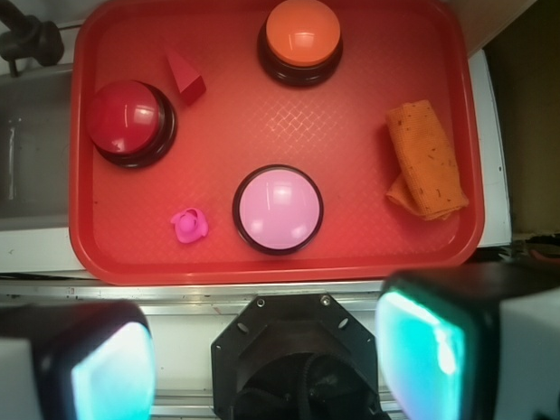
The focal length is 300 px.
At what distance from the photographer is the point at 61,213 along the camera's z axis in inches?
11.94

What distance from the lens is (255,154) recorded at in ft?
1.012

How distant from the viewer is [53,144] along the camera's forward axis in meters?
0.308

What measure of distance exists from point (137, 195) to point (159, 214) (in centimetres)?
3.1

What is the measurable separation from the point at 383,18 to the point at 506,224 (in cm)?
26.2

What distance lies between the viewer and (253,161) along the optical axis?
1.010 feet

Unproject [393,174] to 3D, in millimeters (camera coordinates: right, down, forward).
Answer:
(117, -37, 311)

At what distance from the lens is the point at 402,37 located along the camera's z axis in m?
0.325

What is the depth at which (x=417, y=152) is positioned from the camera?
0.286 metres

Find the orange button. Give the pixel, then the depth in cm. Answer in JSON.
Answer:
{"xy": [304, 34], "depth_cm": 28.4}

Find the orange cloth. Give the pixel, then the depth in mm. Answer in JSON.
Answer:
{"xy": [425, 158], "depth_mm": 286}

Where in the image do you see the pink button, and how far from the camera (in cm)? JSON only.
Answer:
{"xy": [278, 209], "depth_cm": 27.1}

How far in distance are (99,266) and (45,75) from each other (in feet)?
0.765

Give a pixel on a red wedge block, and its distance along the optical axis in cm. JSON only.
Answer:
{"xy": [185, 77], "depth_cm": 28.7}

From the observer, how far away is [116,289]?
0.291 meters

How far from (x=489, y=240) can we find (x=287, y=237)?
21.9cm

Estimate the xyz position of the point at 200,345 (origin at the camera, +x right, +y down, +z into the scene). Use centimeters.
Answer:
(-8.0, 13.7, 29.3)

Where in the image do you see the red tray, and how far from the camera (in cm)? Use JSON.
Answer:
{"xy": [263, 266], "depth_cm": 29.2}

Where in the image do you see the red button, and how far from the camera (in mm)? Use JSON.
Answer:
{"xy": [128, 119], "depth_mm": 274}

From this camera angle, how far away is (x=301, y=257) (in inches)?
11.89
